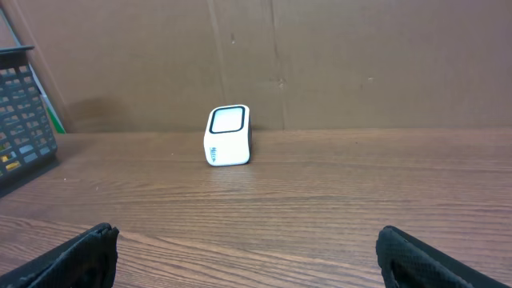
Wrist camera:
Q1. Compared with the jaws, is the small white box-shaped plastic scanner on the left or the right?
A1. Left

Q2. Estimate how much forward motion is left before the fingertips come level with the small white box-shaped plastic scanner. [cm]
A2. About 40.8 cm

